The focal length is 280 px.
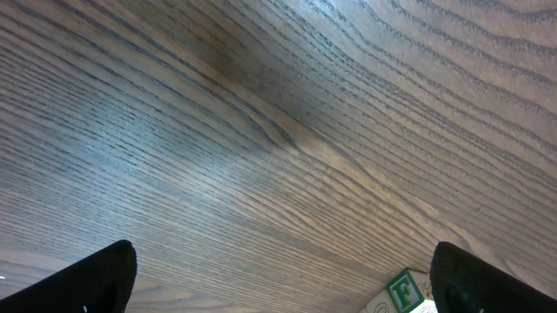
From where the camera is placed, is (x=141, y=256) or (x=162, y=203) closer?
(x=162, y=203)

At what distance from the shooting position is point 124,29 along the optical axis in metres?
0.115

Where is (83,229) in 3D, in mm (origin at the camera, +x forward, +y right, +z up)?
(168, -118, -43)

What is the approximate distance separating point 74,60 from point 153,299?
18.0 centimetres

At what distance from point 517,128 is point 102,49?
0.768ft

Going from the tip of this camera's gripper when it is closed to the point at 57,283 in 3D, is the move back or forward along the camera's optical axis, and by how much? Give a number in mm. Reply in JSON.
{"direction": "back", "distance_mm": 30}

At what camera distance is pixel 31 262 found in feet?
0.575

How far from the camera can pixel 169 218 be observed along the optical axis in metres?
0.173

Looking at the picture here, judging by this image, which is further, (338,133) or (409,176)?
(409,176)

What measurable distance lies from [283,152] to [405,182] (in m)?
0.088

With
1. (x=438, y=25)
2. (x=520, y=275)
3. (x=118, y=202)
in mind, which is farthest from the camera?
(x=520, y=275)

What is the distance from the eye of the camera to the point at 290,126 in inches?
5.96

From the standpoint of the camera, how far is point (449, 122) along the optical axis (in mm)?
166

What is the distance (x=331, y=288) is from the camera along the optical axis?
0.807 ft

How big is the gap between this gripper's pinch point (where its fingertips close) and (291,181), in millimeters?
80

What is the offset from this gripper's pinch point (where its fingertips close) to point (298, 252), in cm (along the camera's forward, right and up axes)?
(11.6, 1.5, -3.7)

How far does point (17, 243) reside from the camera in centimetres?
16.6

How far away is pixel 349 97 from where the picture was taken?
0.483 ft

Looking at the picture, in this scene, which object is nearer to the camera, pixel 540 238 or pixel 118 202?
pixel 118 202

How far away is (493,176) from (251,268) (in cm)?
18.8

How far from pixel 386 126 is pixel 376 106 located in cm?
1.6

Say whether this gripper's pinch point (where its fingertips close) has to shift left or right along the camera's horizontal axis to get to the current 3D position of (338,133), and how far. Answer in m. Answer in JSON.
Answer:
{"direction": "right", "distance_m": 0.033}

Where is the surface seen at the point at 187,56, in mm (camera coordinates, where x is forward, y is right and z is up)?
(124, -41, 44)

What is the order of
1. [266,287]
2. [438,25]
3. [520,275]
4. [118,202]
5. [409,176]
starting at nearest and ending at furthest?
[438,25] < [118,202] < [409,176] < [266,287] < [520,275]

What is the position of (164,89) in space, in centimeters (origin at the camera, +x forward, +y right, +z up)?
(13.0, -5.3, 3.2)

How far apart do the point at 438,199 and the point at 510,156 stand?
5.4 cm

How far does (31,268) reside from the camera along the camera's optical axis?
17.8 cm
